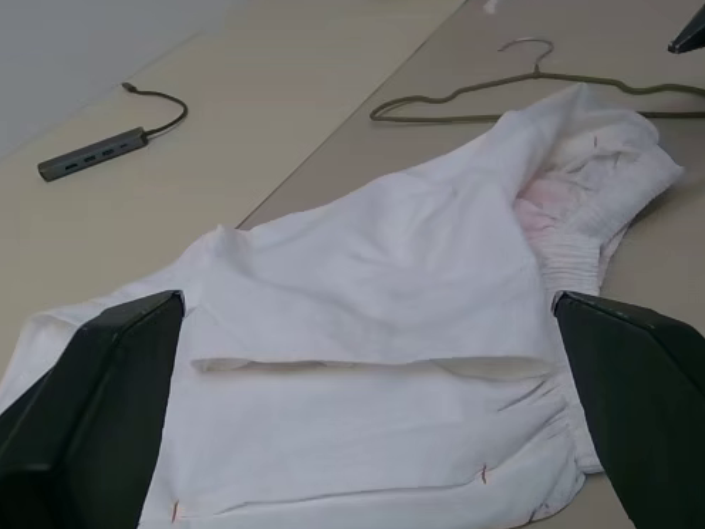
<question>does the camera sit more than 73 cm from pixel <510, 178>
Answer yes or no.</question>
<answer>No.</answer>
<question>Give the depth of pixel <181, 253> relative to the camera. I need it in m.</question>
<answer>0.439 m.</answer>
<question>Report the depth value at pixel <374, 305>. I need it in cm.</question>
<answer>34.1 cm.</answer>
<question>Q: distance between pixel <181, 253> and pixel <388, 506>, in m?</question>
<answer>0.272 m.</answer>
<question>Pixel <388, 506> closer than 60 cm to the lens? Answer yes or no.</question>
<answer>Yes.</answer>
